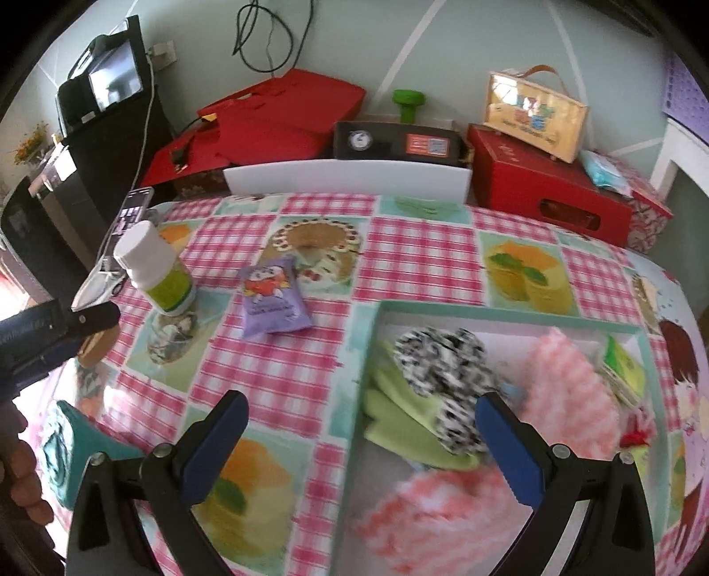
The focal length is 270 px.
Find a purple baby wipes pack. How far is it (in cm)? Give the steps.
Location: (274, 306)
Edges: (243, 306), (299, 290)
Size in pixels = √((299 − 243)² + (306 − 290)²) = 58 px
Actual size ≈ 5.3 cm
Distance from the camera = focal length × actual size / size in pixels = 270 × 5.3 / 58 = 24.7 cm
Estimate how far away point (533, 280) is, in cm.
24.6
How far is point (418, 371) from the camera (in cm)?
15.1
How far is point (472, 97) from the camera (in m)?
0.431
